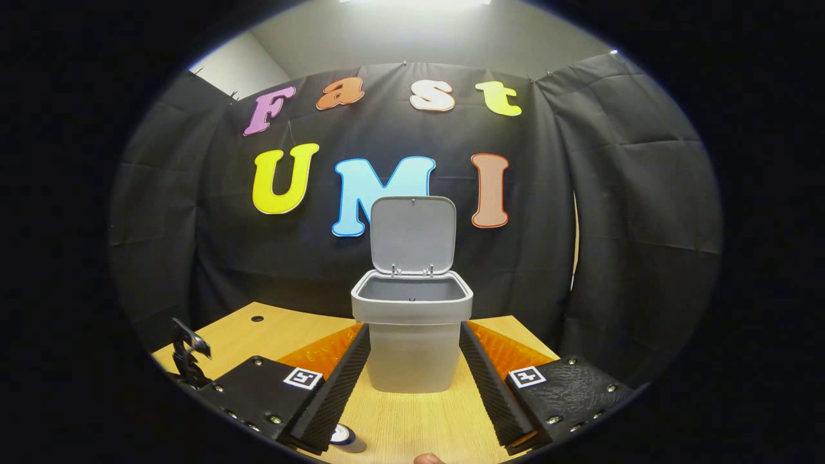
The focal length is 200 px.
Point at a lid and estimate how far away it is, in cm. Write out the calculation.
Pixel: (410, 220)
Opposite edges: (370, 234), (454, 234)
Apparent span = 454 - 370 = 84 px
Actual span ~ 19.0 cm
Distance from the camera = focal length * actual span / apparent span = 200 * 19.0 / 84 = 45.2 cm
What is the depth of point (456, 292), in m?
0.403
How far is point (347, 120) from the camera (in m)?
0.632
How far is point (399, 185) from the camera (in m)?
0.641
